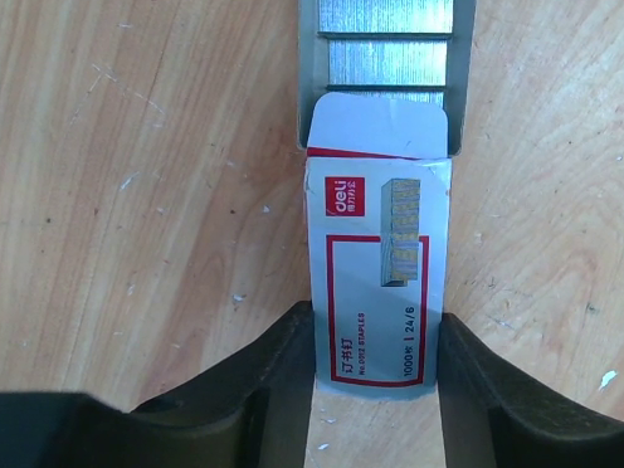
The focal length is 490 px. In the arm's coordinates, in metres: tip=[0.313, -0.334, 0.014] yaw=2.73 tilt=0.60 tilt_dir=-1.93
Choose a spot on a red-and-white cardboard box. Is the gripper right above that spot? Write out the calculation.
Red-and-white cardboard box: pixel (378, 164)
Where the gripper would land: (376, 318)
Offset right in the picture ≈ 0.000 m
Offset up in the picture ≈ 0.048 m
Picture right, in the arm's axes = (cos(yaw), sin(yaw)) = (cos(2.73), sin(2.73)) = (-0.916, 0.400)
Picture up, in the arm's axes = (-sin(yaw), cos(yaw)) = (-0.400, -0.916)
Move = offset right * picture right + offset up * picture up = 0.000 * (-0.916, 0.400) + 0.048 * (-0.400, -0.916) = (-0.019, -0.044) m
New position = tip + move = (0.313, -0.334) + (-0.019, -0.044) = (0.294, -0.378) m
Length of the move = sqrt((-0.019)^2 + (-0.044)^2) = 0.048 m
Lined up (within 0.02 m)? 0.048 >= 0.02, so no
